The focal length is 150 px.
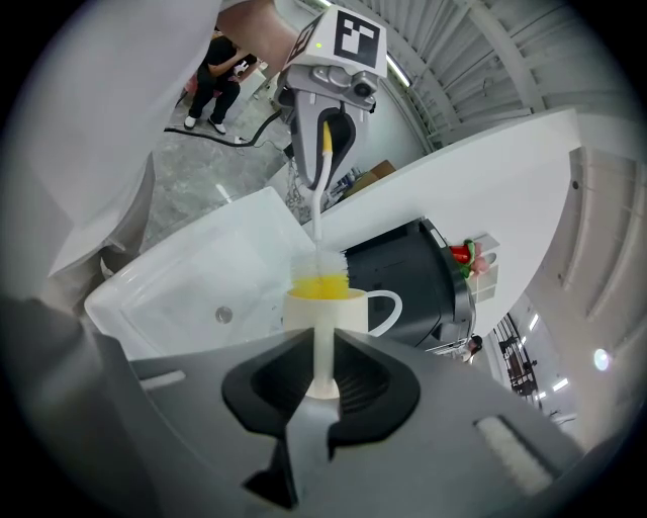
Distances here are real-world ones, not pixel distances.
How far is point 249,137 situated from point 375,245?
2.363 meters

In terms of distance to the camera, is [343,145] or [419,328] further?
[419,328]

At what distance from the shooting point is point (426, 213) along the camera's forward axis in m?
0.690

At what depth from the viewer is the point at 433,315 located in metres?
0.453

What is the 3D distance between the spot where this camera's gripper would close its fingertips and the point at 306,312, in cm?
1.6

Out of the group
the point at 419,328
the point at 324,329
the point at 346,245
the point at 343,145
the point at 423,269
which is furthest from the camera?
the point at 346,245

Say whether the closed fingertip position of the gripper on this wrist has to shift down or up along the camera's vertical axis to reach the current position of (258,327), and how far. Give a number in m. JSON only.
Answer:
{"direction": "down", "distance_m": 0.185}

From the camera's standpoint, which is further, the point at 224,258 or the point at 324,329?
the point at 224,258

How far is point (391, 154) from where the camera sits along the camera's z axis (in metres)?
3.078

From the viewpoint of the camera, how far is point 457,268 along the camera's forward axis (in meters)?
0.415

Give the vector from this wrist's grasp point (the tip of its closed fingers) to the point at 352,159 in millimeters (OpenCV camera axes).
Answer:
(36, -164, 54)

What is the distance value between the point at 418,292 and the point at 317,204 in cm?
52.9

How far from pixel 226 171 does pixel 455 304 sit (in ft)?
6.653

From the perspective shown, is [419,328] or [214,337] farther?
[419,328]

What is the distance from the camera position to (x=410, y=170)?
595 millimetres

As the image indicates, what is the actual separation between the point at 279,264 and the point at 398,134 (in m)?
4.010

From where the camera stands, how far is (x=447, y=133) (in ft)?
5.985

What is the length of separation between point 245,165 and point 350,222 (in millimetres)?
1602

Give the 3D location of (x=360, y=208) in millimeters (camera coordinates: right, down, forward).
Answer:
(171, -233, 763)

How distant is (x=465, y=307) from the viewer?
0.389 meters

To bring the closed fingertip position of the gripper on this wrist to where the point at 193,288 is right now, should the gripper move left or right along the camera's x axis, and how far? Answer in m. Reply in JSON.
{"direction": "left", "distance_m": 0.426}

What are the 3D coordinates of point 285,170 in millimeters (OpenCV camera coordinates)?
(-314, -627, 1042)

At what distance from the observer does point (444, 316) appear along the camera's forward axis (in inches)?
17.05

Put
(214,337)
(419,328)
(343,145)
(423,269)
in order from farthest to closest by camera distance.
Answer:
(423,269)
(419,328)
(214,337)
(343,145)

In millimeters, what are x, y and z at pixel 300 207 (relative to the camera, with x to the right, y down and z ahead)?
(-218, -377, 1208)

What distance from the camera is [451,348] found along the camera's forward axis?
0.534 m

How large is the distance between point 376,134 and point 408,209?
136.02 inches
